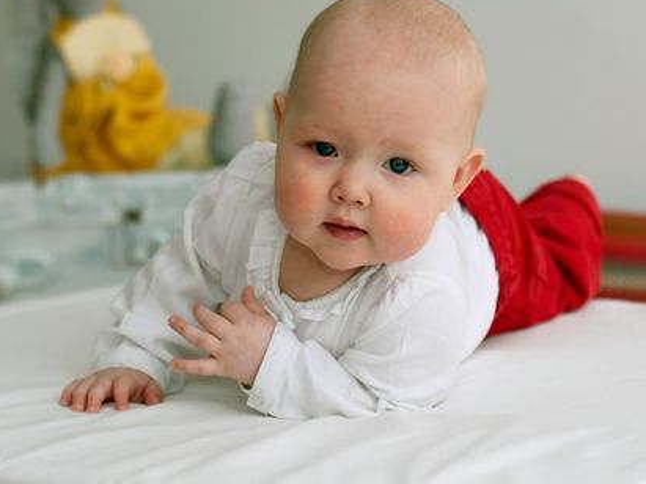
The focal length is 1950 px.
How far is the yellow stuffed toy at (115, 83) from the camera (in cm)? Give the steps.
Opposite edges: (59, 116), (210, 118)
Actual size ≈ 14.6 cm
Size in the image = √((210 - 59)² + (118 - 116)²) = 151 px
Depth = focal length · actual size / size in the image = 1950 · 14.6 / 151 = 188.5 cm
